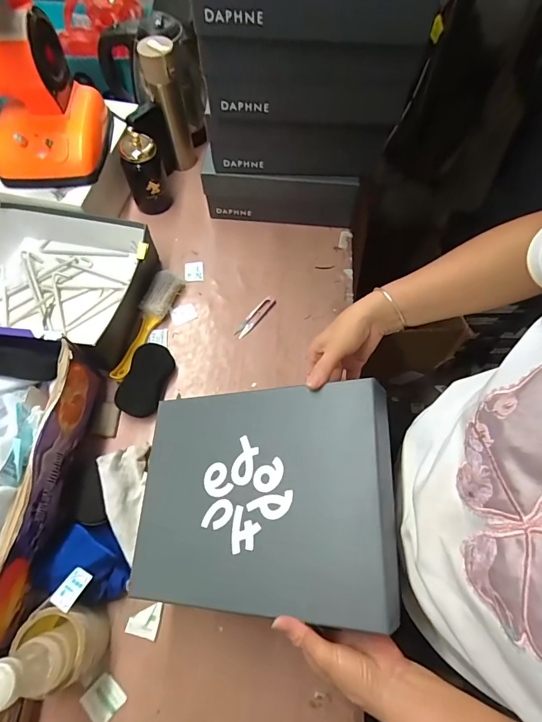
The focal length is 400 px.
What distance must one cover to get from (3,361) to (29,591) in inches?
12.14

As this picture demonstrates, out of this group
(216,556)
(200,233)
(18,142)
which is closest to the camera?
(216,556)

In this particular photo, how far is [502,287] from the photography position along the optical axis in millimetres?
428

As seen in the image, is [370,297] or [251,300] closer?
[370,297]

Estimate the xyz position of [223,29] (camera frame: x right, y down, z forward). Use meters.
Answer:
(-0.060, -0.419, 0.501)

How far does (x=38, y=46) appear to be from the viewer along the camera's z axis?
2.065 ft

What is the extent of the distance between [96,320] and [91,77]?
54.9 centimetres

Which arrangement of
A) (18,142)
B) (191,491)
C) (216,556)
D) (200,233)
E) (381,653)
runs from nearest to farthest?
(381,653)
(216,556)
(191,491)
(18,142)
(200,233)

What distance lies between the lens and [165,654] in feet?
1.746

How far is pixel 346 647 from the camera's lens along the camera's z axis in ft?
1.219

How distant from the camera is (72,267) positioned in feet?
2.539

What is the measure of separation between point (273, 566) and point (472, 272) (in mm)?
377

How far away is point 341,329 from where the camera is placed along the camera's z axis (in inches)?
18.07

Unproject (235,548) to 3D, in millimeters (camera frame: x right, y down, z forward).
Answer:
(-39, 201, 427)

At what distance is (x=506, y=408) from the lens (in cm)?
27.0

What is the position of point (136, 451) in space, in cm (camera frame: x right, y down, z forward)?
(-20.9, 14.0, 61.7)

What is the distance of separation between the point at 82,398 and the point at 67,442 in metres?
0.070

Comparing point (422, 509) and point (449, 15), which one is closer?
point (422, 509)

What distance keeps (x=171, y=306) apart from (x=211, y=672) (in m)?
0.570

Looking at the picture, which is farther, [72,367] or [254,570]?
[72,367]

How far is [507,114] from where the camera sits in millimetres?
872

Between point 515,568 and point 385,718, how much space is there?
0.202 meters

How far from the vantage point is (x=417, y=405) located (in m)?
1.360
